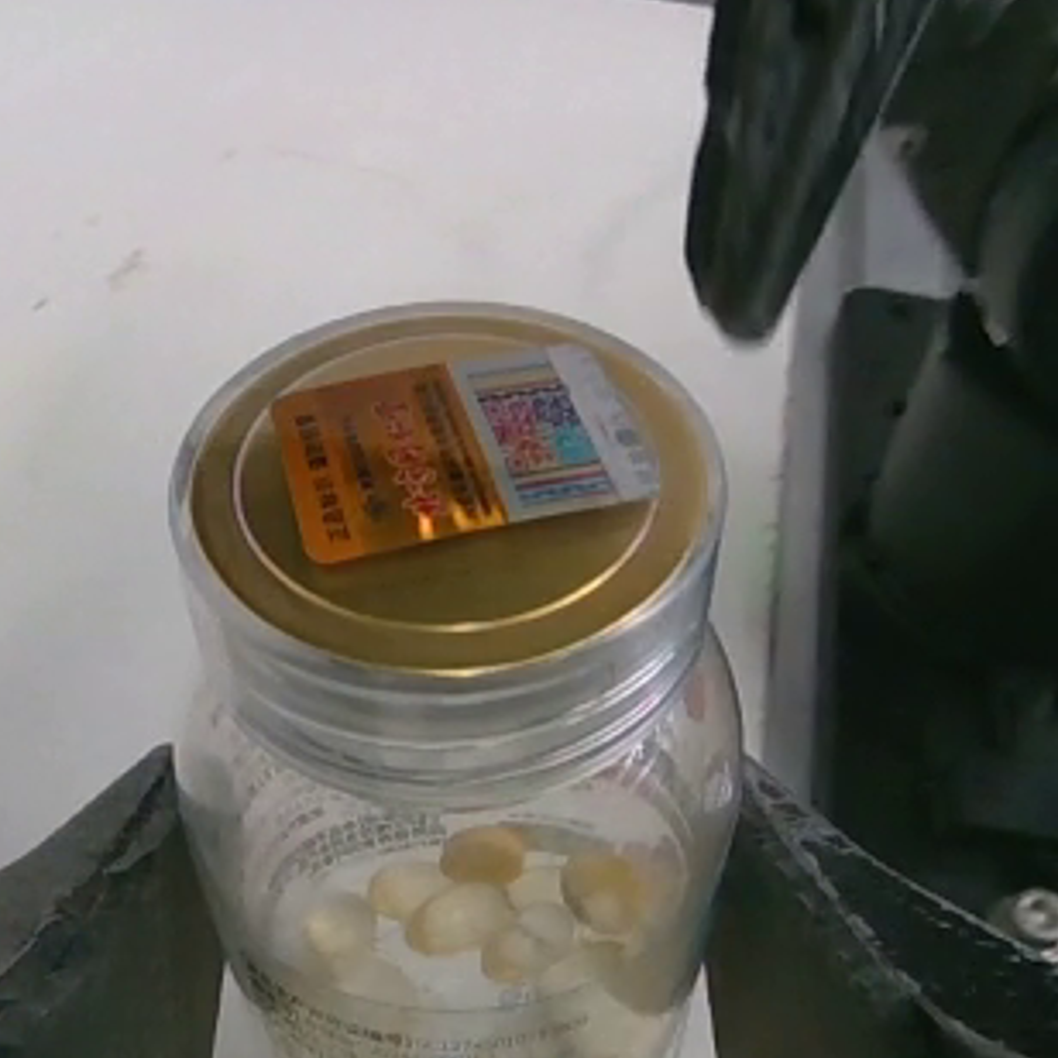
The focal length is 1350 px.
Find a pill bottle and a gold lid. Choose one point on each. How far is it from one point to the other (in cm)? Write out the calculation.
Pill bottle: pixel (462, 736), depth ≈ 9.6 cm
Gold lid: pixel (516, 592), depth ≈ 9.3 cm
Offset in the image plane ≈ 1.1 cm
Depth offset = 9.6 − 9.3 = 0.3 cm
Distance = √(offset in the image plane² + depth offset²) = √(1.1² + 0.3²) = 1.1 cm
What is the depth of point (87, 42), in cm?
41.4
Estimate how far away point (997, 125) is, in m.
0.186
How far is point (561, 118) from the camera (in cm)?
40.4
